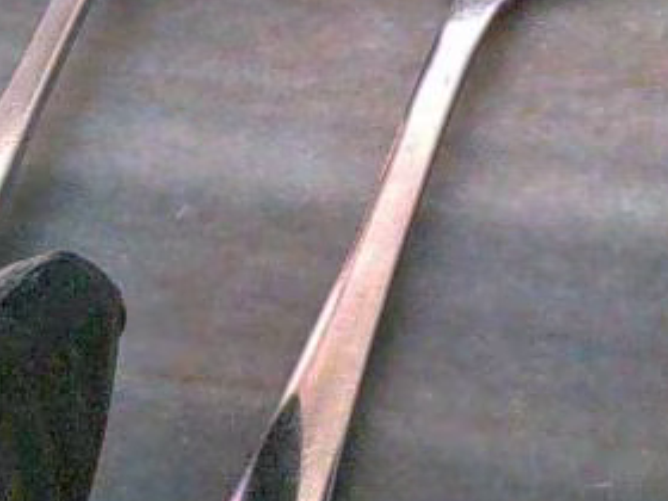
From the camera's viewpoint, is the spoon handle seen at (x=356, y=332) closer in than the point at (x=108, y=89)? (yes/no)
Yes
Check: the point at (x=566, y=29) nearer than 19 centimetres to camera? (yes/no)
Yes
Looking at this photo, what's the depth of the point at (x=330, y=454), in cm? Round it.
Approx. 11 centimetres
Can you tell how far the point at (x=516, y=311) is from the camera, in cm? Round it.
Approx. 11 centimetres
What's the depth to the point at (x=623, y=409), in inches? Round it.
Approx. 4 inches
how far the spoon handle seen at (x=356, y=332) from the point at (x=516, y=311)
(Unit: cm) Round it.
Approx. 2 centimetres
